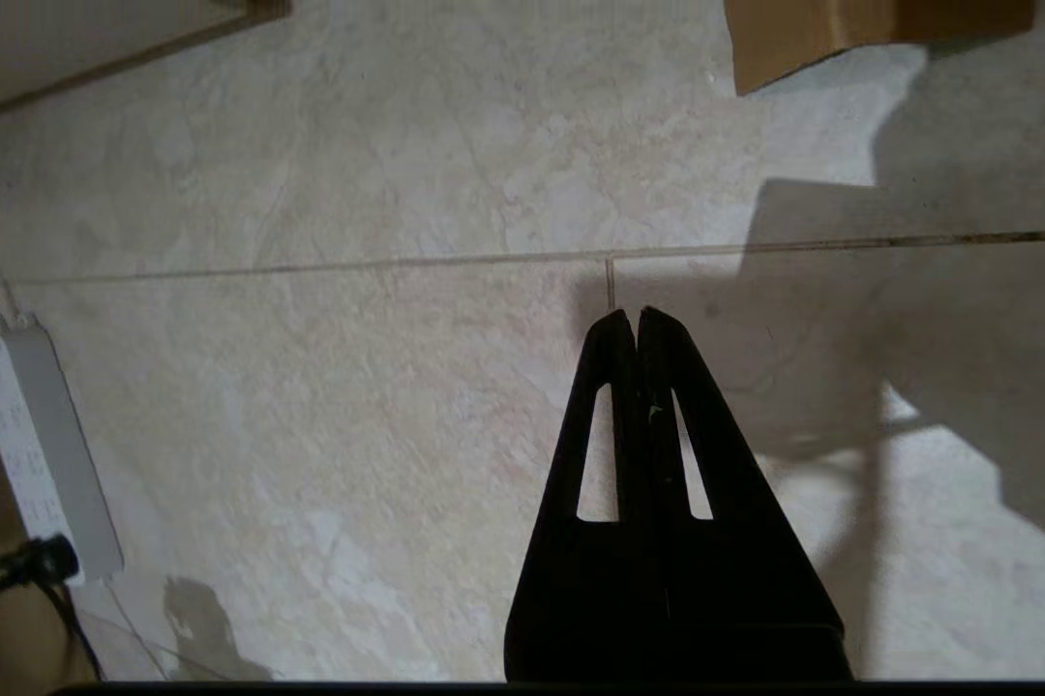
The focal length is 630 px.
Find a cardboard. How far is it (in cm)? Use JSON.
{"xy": [789, 32], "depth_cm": 18.5}
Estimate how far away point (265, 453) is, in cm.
41.4
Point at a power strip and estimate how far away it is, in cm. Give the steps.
Pixel: (11, 359)
Edges: (2, 333), (89, 579)
Span in the image = √((89 − 2)² + (579 − 333)²) = 261 px
Real span ≈ 21.8 cm
Depth = focal length × real span / span in the image = 630 × 21.8 / 261 = 52.6 cm
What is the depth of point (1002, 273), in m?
0.199
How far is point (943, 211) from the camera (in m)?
0.203
